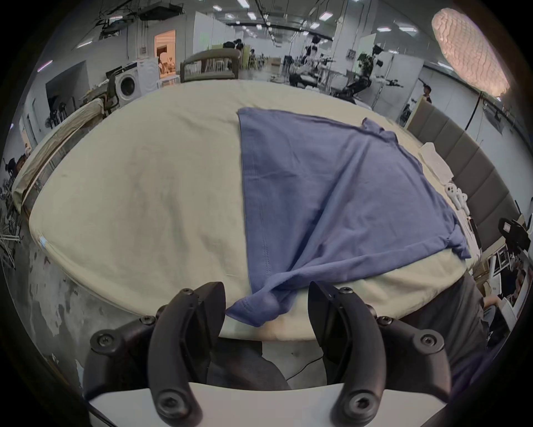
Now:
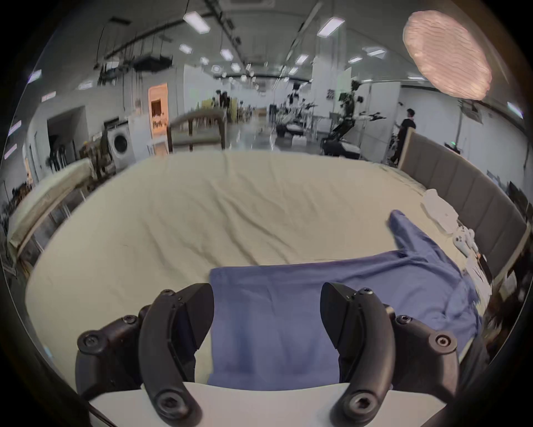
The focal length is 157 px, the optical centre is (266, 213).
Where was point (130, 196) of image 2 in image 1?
[153, 104]
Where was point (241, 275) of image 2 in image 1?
[259, 129]
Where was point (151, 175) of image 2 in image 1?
[172, 93]
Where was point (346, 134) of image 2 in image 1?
[360, 93]
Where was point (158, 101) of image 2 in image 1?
[164, 47]
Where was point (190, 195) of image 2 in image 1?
[213, 98]
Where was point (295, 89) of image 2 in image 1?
[314, 43]
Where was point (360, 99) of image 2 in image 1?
[379, 63]
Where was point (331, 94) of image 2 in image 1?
[352, 55]
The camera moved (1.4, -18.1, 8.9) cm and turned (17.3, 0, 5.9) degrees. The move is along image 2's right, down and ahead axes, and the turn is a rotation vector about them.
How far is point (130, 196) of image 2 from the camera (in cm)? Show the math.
Match in image 1: (153, 104)
Lens distortion: too large to triangulate
Depth by eye ≈ 43.9 cm
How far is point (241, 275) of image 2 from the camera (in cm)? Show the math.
Match in image 1: (259, 129)
Lens distortion: too large to triangulate
Depth by eye ≈ 24.9 cm
